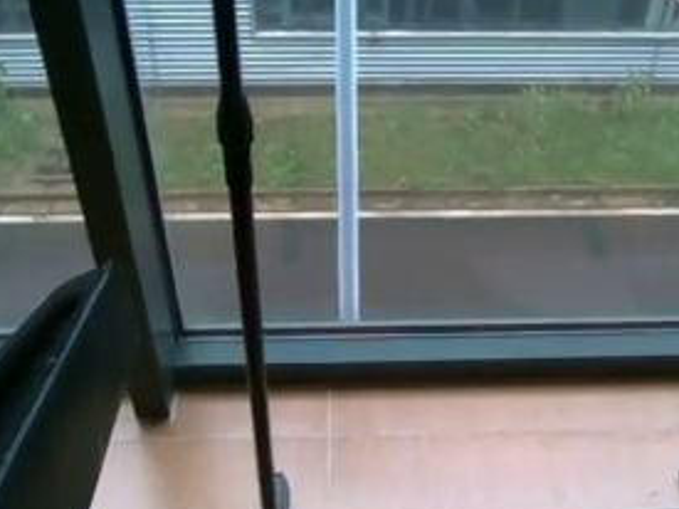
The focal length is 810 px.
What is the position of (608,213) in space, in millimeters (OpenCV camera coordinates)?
(510, -77, 1513)

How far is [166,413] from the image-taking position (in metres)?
1.56

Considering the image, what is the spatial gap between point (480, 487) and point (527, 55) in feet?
2.45

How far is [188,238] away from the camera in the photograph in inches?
61.09

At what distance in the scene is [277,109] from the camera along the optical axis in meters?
1.39

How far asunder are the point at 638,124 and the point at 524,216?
25.9cm

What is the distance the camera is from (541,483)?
1420 millimetres

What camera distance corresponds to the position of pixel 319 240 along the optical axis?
1.55 m

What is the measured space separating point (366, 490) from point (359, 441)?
11.4cm

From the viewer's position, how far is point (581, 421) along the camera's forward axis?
153.4 cm

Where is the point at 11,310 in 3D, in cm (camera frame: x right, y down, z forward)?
(-66.6, 11.5, 166.5)

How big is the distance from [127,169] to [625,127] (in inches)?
33.25

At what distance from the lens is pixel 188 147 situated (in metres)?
1.44

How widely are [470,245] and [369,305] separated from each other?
0.24 metres

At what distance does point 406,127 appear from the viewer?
4.608 ft

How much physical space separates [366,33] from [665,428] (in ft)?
3.05

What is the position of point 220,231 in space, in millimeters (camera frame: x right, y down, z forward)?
(-220, -42, 1534)

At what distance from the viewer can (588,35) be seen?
1.30m
